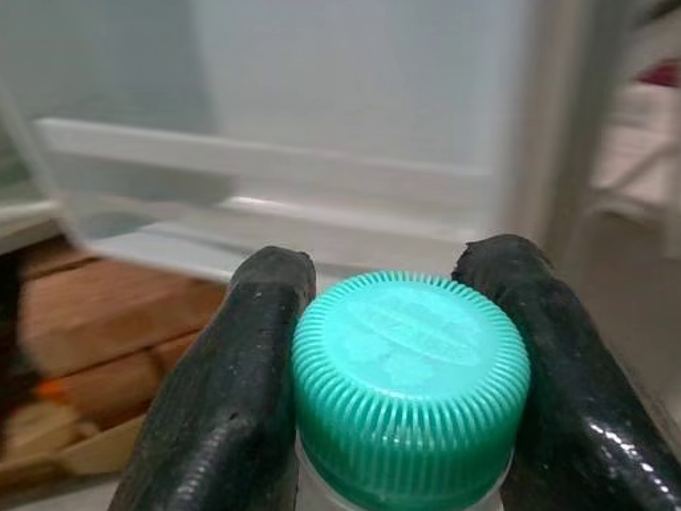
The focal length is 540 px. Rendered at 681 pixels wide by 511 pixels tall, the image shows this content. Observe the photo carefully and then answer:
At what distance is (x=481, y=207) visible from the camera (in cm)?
29.3

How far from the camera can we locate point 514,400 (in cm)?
6.3

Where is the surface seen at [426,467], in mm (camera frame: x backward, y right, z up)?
(-60, 10, -24)

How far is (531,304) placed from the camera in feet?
0.234

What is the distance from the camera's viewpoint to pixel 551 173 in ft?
0.917

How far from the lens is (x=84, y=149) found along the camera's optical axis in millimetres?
385

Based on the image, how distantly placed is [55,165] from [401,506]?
418 mm

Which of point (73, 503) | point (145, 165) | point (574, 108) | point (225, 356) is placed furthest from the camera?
point (73, 503)

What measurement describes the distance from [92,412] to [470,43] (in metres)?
0.543

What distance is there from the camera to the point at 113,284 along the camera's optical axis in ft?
1.833

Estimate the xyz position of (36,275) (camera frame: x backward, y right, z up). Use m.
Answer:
(-0.587, -0.336, -0.022)

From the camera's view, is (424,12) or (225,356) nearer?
(225,356)

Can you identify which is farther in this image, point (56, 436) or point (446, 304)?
point (56, 436)

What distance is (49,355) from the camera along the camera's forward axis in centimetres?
53.3

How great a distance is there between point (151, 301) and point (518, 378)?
1.717 feet

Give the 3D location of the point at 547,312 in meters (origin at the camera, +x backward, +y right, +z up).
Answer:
(-0.069, 0.027, -0.007)

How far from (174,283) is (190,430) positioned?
20.37 inches

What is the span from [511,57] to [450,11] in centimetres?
8.5

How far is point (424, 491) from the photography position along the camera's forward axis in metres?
0.062

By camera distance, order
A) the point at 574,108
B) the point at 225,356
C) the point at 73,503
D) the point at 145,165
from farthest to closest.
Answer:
the point at 73,503
the point at 145,165
the point at 574,108
the point at 225,356

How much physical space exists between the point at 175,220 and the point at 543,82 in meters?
0.306

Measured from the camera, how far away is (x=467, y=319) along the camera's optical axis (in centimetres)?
7.0

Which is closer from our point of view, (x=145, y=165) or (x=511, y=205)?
(x=511, y=205)
